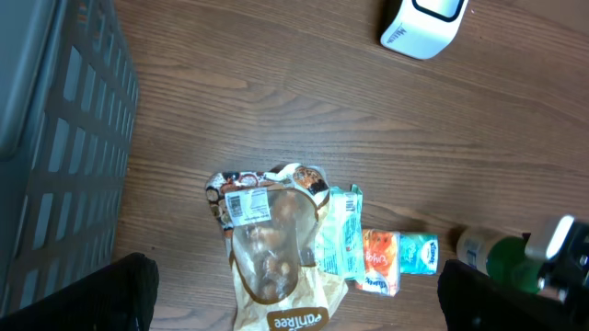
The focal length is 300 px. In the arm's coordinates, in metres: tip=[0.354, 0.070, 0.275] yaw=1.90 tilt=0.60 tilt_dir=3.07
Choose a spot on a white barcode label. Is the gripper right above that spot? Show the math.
White barcode label: at (248, 208)
Where the gripper would land: (236, 215)
Offset right in the picture ≈ 0.014 m
Offset up in the picture ≈ 0.009 m
Picture right, in the arm's axes = (cos(yaw), sin(yaw)) = (cos(1.90), sin(1.90)) = (-0.323, 0.946)
Picture up, in the arm's axes = (-sin(yaw), cos(yaw)) = (-0.946, -0.323)
Move = offset right * picture right + offset up * picture up = 0.014 * (-0.323, 0.946) + 0.009 * (-0.946, -0.323) = (-0.013, 0.010) m
New position = tip + move = (0.354, 0.070) + (-0.013, 0.010) = (0.341, 0.080) m
Distance to move = sqrt((-0.013)^2 + 0.010^2) = 0.016 m
Lined up (within 0.02 m)? 0.016 < 0.02, so yes
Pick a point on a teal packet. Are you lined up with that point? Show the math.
Teal packet: at (418, 256)
Where the gripper would land: (236, 215)
Offset right in the picture ≈ 0.242 m
Offset up in the picture ≈ -0.057 m
Picture right, in the arm's axes = (cos(yaw), sin(yaw)) = (cos(1.90), sin(1.90)) = (-0.323, 0.946)
Picture up, in the arm's axes = (-sin(yaw), cos(yaw)) = (-0.946, -0.323)
Move = offset right * picture right + offset up * picture up = 0.242 * (-0.323, 0.946) + (-0.057) * (-0.946, -0.323) = (-0.024, 0.247) m
New position = tip + move = (0.354, 0.070) + (-0.024, 0.247) = (0.330, 0.317) m
Distance to move = sqrt((-0.024)^2 + 0.247^2) = 0.248 m
Lined up (within 0.02 m)? 0.248 >= 0.02, so no
